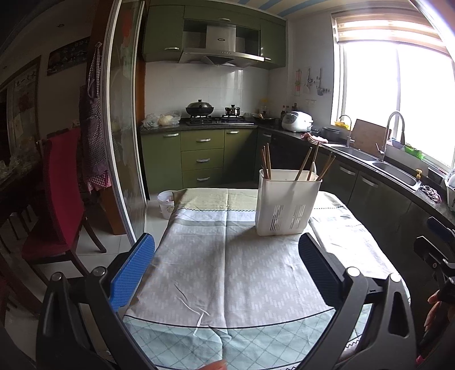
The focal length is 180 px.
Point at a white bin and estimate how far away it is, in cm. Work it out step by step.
Pixel: (165, 198)
Opposite edges: (164, 218), (166, 190)
Span in pixels = √((166 − 164)² + (218 − 190)²) = 28 px
Real span ≈ 27.6 cm
Depth = focal length × real span ÷ span in pixels = 180 × 27.6 ÷ 28 = 177.4 cm
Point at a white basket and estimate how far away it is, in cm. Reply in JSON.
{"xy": [285, 203], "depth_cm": 38.1}
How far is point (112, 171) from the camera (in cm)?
69.4
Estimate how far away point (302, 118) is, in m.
1.547
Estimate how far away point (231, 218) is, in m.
0.496
